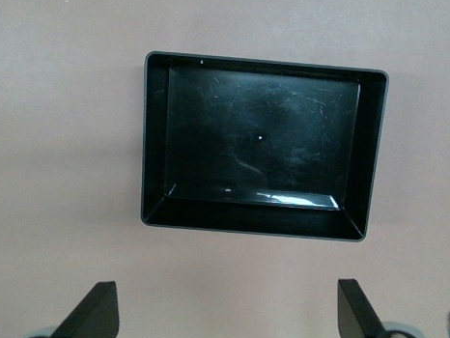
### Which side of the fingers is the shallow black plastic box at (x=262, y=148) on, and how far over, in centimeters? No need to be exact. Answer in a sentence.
Lining my fingers up with the shallow black plastic box at (x=262, y=148) takes a sideways move of 3cm right.

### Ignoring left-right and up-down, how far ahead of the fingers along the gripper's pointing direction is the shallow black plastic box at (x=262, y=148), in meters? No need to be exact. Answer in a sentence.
In the gripper's forward direction, the gap from the tips to the shallow black plastic box at (x=262, y=148) measures 0.45m.

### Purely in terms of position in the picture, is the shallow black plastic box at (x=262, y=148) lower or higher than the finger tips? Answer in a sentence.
The shallow black plastic box at (x=262, y=148) is higher in the picture.

